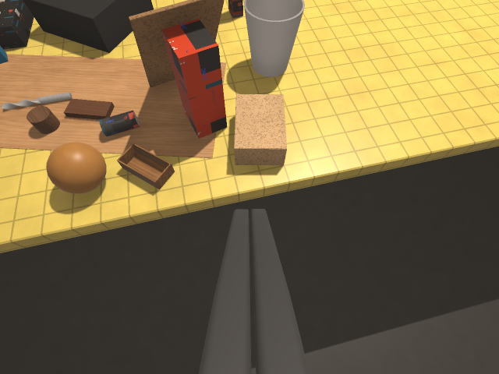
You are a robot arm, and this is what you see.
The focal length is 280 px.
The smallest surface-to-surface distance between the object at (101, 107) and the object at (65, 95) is 9 mm.
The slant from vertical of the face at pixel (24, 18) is 0 deg.
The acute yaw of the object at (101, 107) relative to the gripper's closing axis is 8 deg.
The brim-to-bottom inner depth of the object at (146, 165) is 19 mm.
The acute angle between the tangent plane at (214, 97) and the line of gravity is 0 deg.
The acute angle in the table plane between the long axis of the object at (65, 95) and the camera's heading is 76 deg.
